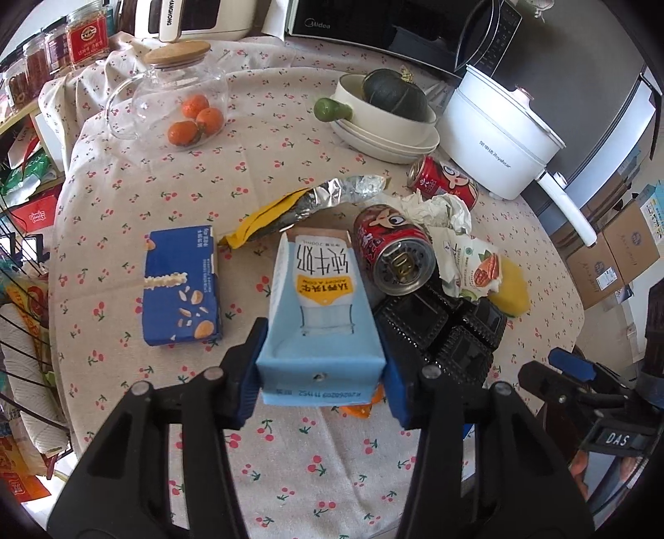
Question: What's the camera's distance to the surface at <360, 230> (cm)?
Answer: around 19.7 centimeters

Question: Is the surface at <229, 341> farther from the camera than the surface at <263, 49>?
Answer: no

Question: Which has the lower depth value, the surface at <323, 469> or the surface at <168, 212>?
Answer: the surface at <323, 469>

Question: Distance from camera to the surface at <270, 283>: does it exceed 10 centimeters?
Answer: yes

Question: How far off is the surface at <323, 469> from the surface at <360, 230> (cm)?
Answer: around 18.9 centimeters

